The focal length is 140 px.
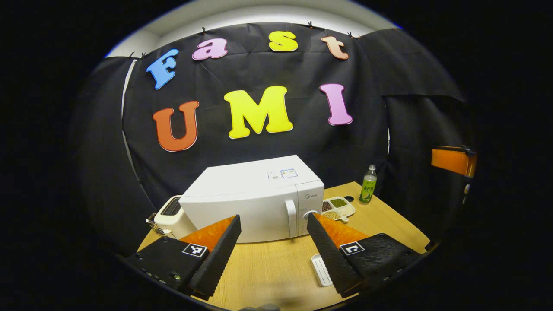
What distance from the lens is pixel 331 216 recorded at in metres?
0.46

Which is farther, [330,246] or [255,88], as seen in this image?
[255,88]

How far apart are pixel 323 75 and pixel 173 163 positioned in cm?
104.7

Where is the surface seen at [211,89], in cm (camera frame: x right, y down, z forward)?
(-34.0, -40.6, 58.4)

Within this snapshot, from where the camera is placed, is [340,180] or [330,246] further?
[340,180]

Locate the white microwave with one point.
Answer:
(250, 203)

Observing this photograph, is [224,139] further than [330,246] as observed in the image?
Yes

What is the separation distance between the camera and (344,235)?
0.09 m

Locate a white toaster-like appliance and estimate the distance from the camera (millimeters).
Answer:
(173, 216), 311 millimeters

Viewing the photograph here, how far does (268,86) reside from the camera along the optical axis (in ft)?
2.11

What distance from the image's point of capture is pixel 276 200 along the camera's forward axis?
311mm

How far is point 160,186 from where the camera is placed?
1.986 ft

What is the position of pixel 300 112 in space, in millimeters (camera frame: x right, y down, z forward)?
(131, -275, 702)

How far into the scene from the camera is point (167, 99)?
1.708 feet

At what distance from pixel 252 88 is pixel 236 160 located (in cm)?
43.8

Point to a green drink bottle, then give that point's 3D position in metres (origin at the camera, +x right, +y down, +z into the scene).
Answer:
[368, 185], at (0.363, 0.122, 0.444)

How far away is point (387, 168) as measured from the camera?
28.25 inches

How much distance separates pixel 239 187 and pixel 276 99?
0.56m

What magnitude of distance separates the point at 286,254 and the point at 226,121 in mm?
696

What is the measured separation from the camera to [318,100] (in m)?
0.68

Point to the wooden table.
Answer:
[276,263]
